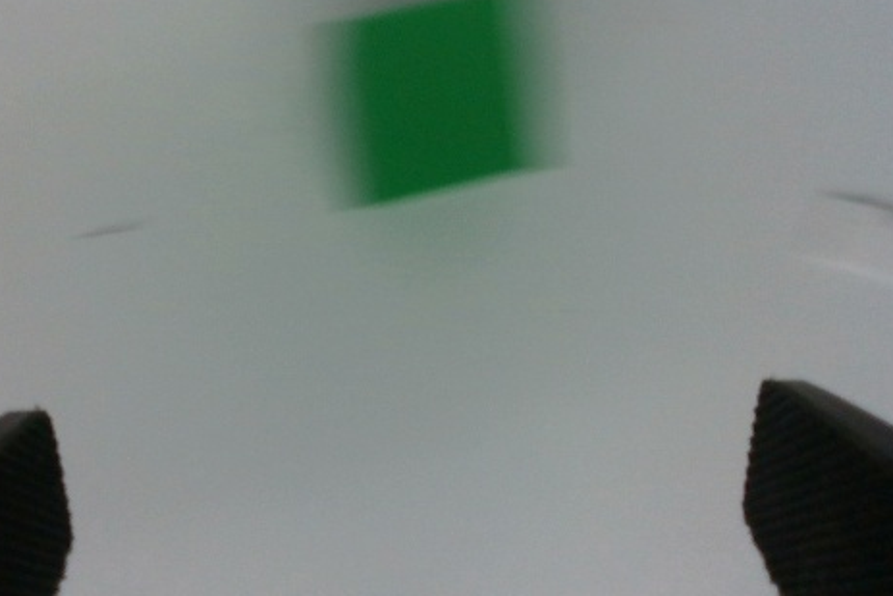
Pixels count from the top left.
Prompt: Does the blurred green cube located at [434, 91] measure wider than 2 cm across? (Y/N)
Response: Y

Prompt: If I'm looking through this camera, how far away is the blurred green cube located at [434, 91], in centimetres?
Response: It's roughly 22.5 cm from the lens.

